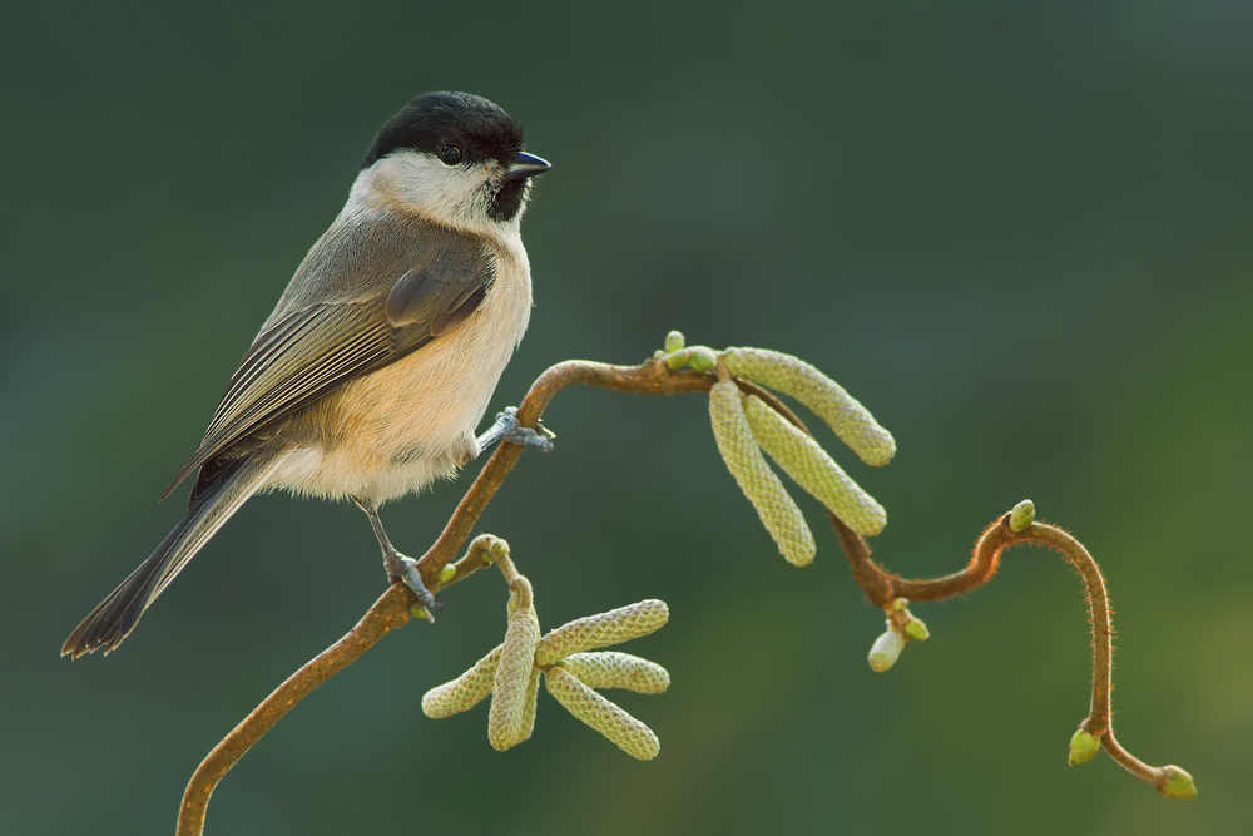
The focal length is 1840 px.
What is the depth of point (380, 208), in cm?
32.2
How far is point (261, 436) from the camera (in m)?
0.287
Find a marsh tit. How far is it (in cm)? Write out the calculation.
Pixel: (372, 344)
Edges: (112, 649), (518, 128)
Apparent size = √((518 - 112)² + (649 - 128)²) = 661 px
Actual size ≈ 10.8 cm
Depth = focal length × actual size / apparent size = 1840 × 10.8 / 661 = 30.1 cm
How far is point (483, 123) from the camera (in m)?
0.304
